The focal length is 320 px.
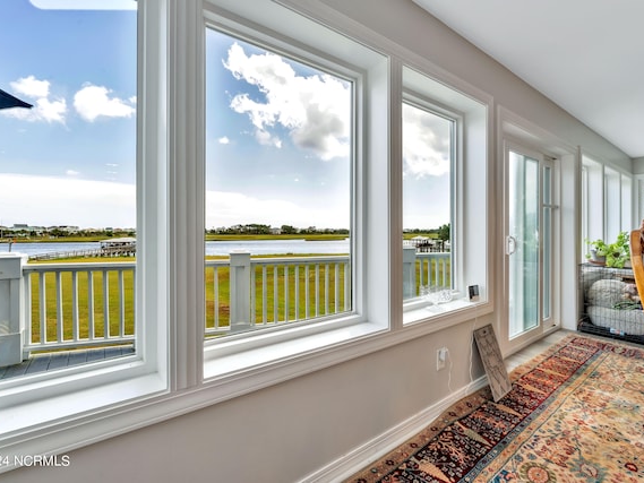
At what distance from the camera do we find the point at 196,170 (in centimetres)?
117

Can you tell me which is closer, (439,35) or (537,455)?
(537,455)

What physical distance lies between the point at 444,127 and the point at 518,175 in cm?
123

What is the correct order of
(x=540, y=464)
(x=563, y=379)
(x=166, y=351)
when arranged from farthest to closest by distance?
1. (x=563, y=379)
2. (x=540, y=464)
3. (x=166, y=351)

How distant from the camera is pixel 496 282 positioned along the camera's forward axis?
98.3 inches

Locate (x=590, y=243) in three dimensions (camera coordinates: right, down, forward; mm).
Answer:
(3561, 31, 4161)

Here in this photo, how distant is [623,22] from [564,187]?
81.6 inches

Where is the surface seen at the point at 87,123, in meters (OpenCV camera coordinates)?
(-0.83, -0.42, 1.16)

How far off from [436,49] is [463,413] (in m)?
2.34

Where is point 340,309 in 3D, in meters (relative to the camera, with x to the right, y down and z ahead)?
(0.11, 0.40, 1.90)

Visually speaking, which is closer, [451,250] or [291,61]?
[291,61]

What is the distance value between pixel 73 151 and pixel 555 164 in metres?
4.44

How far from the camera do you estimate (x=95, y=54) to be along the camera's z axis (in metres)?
1.17

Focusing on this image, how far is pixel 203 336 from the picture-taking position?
1.19m

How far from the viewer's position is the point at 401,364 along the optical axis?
1.83 m

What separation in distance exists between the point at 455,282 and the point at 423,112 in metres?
1.32

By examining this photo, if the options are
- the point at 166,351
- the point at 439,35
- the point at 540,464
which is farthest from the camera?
the point at 439,35

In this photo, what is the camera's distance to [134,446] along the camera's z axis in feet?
3.41

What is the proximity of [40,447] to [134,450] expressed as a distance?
0.80 feet

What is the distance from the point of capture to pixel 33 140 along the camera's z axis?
108 centimetres

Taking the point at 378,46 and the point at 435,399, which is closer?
the point at 378,46

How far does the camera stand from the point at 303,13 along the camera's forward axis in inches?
55.5

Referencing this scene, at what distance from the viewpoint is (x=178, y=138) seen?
113cm
